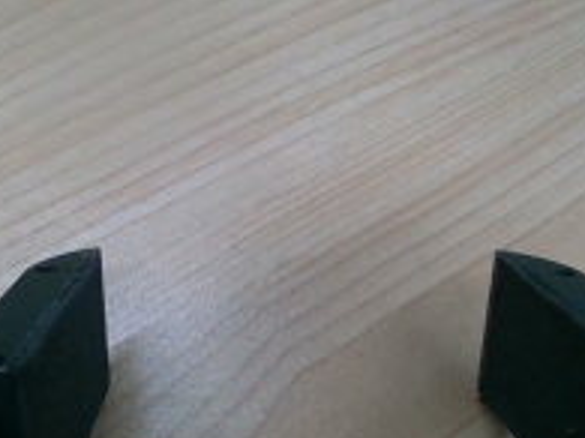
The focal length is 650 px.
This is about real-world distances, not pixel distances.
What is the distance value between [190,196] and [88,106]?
0.105 ft

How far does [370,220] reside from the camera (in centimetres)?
13.1

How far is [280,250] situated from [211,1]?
7.0cm

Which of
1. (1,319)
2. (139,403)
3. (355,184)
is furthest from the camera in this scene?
(355,184)

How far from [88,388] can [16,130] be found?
7.2 cm

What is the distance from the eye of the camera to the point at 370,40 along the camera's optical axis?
6.17 inches

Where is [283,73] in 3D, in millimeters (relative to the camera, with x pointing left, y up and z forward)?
(2, 32, 149)

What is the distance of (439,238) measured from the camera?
0.130 meters

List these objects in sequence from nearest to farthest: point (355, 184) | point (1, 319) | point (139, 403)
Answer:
point (1, 319), point (139, 403), point (355, 184)

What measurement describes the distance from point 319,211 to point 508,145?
0.045m

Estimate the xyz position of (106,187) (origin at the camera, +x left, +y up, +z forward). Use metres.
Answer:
(0.037, 0.006, 0.128)

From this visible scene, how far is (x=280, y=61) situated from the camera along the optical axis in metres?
0.150

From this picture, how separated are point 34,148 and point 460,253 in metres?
0.088

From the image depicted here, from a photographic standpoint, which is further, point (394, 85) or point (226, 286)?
point (394, 85)

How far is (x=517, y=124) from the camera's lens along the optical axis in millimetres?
148

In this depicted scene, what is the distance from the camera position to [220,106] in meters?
0.142

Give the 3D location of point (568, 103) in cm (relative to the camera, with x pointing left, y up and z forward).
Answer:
(-6.0, 2.5, 15.2)

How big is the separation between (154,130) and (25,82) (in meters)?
0.032

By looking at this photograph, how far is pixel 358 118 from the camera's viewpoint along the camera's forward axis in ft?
0.473

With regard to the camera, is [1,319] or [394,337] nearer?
[1,319]

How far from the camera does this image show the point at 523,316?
0.088 meters

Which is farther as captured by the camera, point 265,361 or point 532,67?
point 532,67

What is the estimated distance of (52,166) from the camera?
5.08 inches
